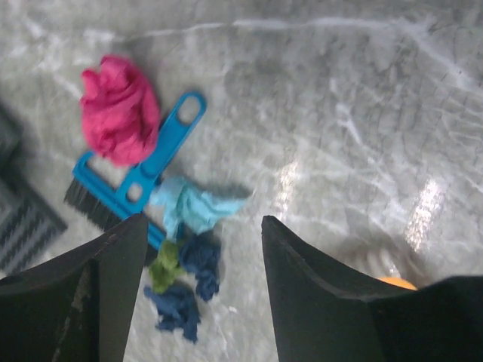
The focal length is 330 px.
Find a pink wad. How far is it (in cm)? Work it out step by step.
Pixel: (119, 105)
Edges: (119, 56), (119, 165)
Apparent size = 165 - 56 = 109 px
True size ≈ 7.2 cm
Depth = focal length · true size / apparent size = 330 · 7.2 / 109 = 21.8 cm
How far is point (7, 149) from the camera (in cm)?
27.7
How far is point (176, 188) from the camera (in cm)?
22.7
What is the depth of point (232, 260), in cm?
26.0
